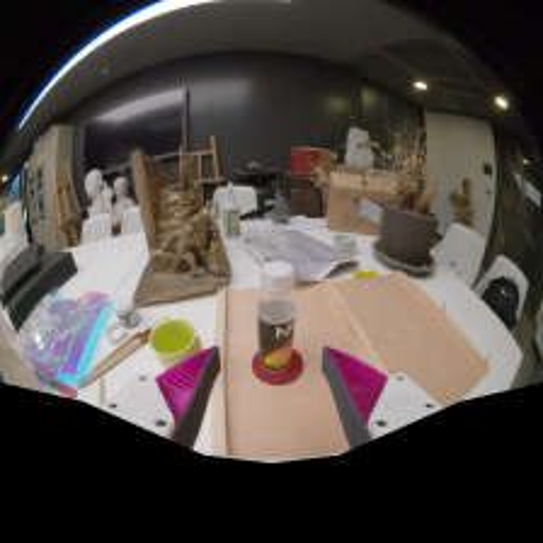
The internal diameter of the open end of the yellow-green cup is 74 millimetres.
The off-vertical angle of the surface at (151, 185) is 5 degrees.
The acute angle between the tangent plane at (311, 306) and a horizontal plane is 1 degree.
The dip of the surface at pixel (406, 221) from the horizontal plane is 86 degrees.
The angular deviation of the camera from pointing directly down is 60 degrees.
